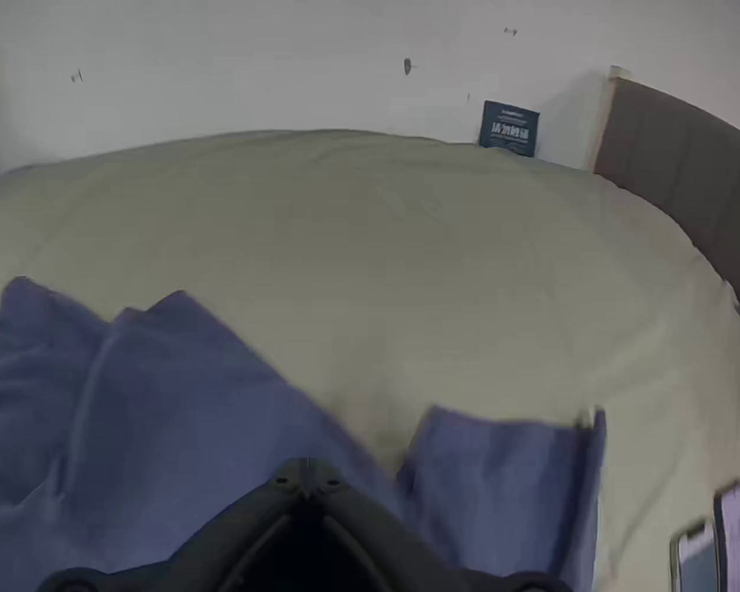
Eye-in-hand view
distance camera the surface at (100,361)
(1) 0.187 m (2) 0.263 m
(1) 0.187 m

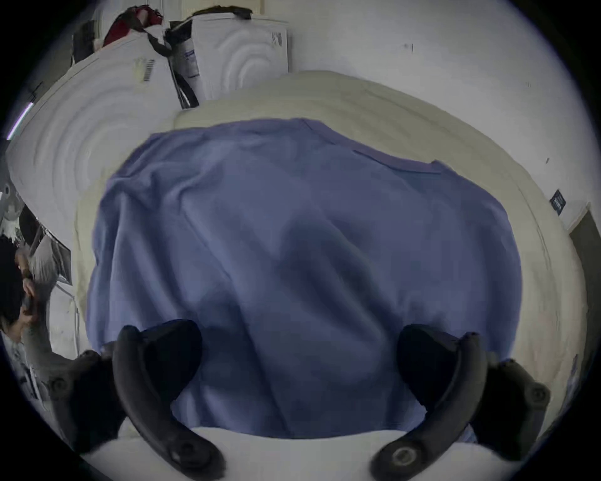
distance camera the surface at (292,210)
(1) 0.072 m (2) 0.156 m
(2) 0.156 m

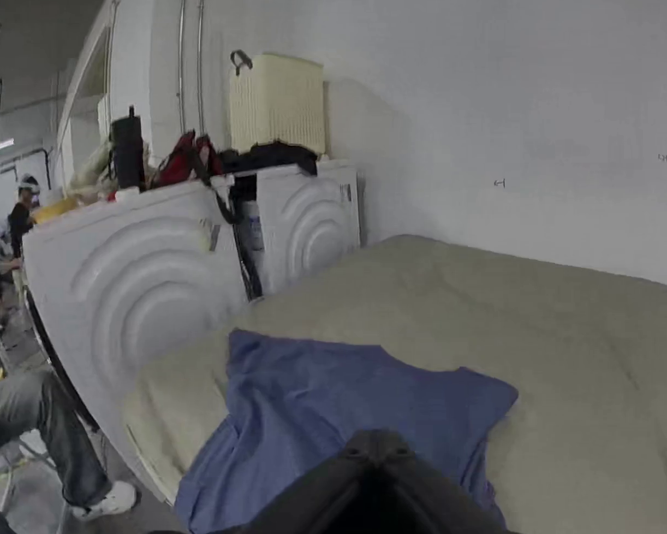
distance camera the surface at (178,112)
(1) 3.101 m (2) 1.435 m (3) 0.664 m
(2) 1.435 m

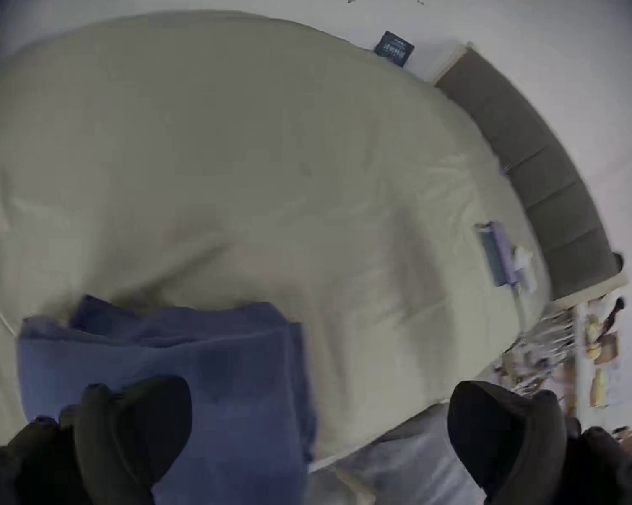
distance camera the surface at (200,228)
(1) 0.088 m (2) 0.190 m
(2) 0.190 m

